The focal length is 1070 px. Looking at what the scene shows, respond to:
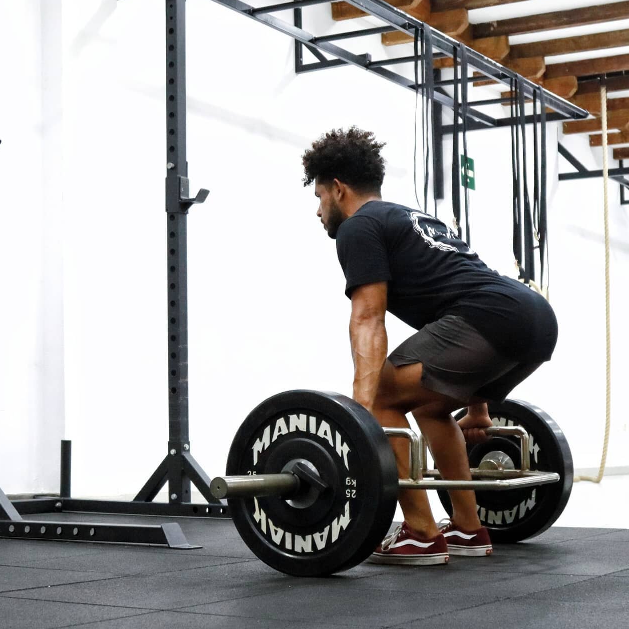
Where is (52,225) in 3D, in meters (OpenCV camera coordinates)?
(-1.03, -0.35, 4.24)

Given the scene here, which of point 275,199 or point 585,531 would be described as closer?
point 585,531

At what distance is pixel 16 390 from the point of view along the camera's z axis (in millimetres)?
4133

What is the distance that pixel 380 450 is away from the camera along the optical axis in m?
2.12

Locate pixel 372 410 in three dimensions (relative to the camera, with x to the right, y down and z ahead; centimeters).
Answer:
(13, 22, 241)

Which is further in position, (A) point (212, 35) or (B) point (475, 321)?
(A) point (212, 35)

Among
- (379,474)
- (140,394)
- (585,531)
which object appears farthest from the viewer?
(140,394)

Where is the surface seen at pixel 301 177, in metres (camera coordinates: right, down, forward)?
(-0.07, -0.73, 5.70)

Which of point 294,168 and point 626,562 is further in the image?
point 294,168

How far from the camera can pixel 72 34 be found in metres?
4.31

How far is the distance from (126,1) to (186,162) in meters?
1.20

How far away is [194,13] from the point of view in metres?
4.95

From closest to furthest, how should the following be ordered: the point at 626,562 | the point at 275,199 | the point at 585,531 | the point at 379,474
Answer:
1. the point at 379,474
2. the point at 626,562
3. the point at 585,531
4. the point at 275,199

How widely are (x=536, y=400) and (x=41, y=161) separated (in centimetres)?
448

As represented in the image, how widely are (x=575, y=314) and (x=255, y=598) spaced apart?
22.7 ft

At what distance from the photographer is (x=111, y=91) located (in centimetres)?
447

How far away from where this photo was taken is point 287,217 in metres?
5.51

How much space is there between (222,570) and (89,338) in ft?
6.77

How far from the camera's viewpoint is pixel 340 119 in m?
6.03

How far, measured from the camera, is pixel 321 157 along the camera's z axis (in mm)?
2544

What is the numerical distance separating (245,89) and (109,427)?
1.87 metres

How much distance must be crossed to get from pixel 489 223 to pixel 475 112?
952 mm

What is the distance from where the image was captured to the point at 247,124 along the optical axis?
17.3 ft
